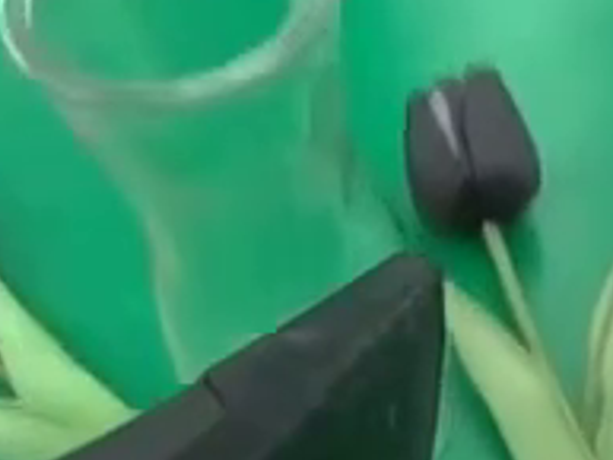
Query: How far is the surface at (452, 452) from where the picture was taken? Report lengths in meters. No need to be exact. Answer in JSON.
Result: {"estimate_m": 0.25}
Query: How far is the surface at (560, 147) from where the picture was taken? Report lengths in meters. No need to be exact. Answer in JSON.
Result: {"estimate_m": 0.30}
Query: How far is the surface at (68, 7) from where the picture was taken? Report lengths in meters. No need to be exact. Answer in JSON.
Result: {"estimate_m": 0.16}
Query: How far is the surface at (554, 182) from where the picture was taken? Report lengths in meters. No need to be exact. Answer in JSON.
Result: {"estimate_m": 0.29}
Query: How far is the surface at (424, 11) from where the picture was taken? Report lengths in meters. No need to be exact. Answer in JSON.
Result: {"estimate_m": 0.34}
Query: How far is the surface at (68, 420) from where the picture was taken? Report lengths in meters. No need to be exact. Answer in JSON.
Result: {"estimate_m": 0.26}
